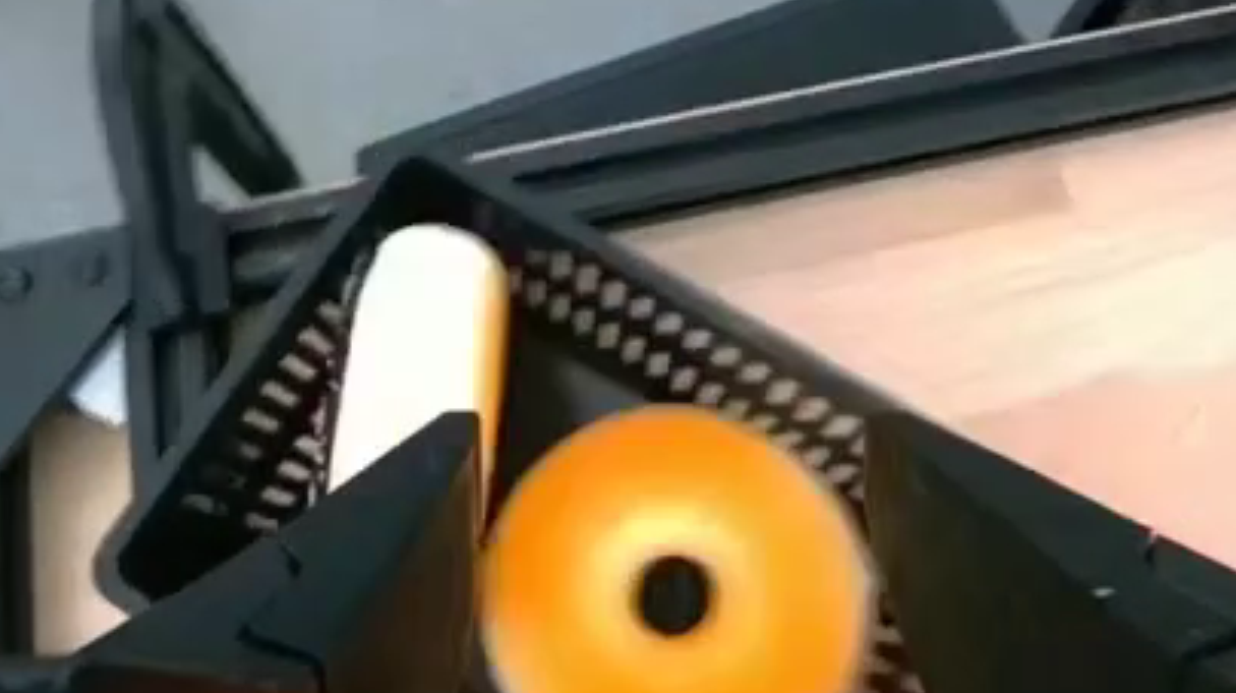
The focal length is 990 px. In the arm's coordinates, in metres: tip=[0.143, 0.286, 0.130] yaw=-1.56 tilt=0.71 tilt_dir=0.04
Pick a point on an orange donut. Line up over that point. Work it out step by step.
Orange donut: at (660, 599)
Going straight down, the gripper lands at: (644, 541)
Gap right in the image ≈ 0.003 m
Gap up in the image ≈ -0.012 m
Image right, in the arm's axes = (cos(yaw), sin(yaw)) = (cos(-1.56), sin(-1.56)) = (0.011, -1.000)
Image up, in the arm's axes = (-sin(yaw), cos(yaw)) = (1.000, 0.011)
Move = gap right · image right + gap up · image up = 0.003 · (0.011, -1.000) + (-0.012) · (1.000, 0.011) = (-0.012, -0.003) m
New position = tip + move = (0.143, 0.286) + (-0.012, -0.003) = (0.131, 0.283) m
Length of the move = √((-0.012)² + (-0.003)²) = 0.012 m
Lined up before the move (within 0.02 m)? 0.012 < 0.02, so yes
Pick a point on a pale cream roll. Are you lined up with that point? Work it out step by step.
Pale cream roll: at (419, 337)
Going straight down, the gripper lands at: (644, 541)
Gap right in the image ≈ -0.040 m
Gap up in the image ≈ 0.029 m
Image right, in the arm's axes = (cos(yaw), sin(yaw)) = (cos(-1.56), sin(-1.56)) = (0.011, -1.000)
Image up, in the arm's axes = (-sin(yaw), cos(yaw)) = (1.000, 0.011)
Move = gap right · image right + gap up · image up = -0.040 · (0.011, -1.000) + 0.029 · (1.000, 0.011) = (0.029, 0.040) m
New position = tip + move = (0.143, 0.286) + (0.029, 0.040) = (0.172, 0.326) m
Length of the move = √(0.029² + 0.040²) = 0.049 m
Lined up (within 0.02 m)? 0.049 ≥ 0.02, so no
